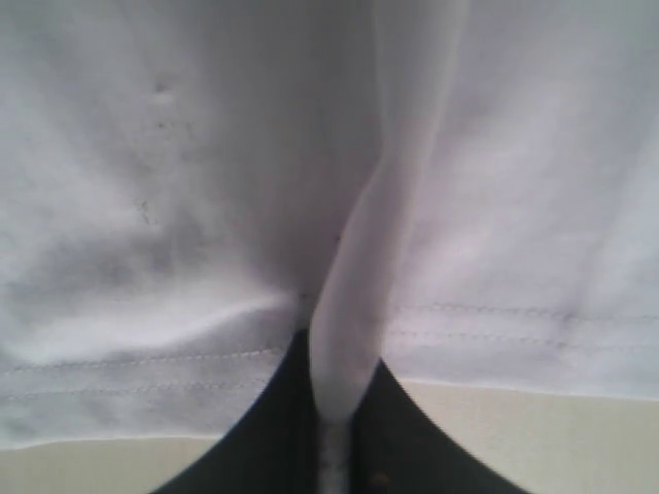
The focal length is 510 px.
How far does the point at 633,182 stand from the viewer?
0.109m

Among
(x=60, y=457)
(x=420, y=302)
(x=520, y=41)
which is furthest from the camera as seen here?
(x=60, y=457)

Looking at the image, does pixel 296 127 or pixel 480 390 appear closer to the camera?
pixel 296 127

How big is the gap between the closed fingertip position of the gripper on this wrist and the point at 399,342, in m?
0.019

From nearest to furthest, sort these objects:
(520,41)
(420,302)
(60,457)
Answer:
(520,41), (420,302), (60,457)

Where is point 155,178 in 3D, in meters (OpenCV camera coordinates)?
(-0.036, -0.011, 0.108)

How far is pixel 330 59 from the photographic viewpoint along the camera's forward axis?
9.7cm

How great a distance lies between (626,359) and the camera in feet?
0.403

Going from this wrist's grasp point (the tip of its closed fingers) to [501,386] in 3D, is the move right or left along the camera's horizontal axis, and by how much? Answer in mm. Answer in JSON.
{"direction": "right", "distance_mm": 44}

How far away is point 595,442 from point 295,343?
0.090m

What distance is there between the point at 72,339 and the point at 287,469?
8.3 centimetres

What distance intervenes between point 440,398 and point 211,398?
0.060m

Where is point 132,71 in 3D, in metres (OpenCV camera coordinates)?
(-0.037, -0.030, 0.098)

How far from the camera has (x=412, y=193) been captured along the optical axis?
4.30 inches

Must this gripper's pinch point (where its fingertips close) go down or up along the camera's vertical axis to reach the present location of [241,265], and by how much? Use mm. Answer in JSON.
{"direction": "up", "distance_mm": 23}

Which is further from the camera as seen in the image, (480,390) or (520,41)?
(480,390)

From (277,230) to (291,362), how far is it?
30mm

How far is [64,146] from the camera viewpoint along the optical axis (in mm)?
105

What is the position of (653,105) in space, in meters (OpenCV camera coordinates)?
(0.065, -0.025, 0.102)

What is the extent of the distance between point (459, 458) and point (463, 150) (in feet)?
0.201

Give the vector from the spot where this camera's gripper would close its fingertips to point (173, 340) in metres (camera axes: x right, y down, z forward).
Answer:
(-0.038, -0.004, 0.006)

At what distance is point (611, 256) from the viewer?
4.55 inches

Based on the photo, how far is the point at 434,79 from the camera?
0.098m

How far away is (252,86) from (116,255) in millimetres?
50

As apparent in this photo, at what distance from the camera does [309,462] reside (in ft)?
0.220

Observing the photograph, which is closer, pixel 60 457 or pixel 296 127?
pixel 296 127

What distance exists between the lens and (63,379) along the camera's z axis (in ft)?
0.429
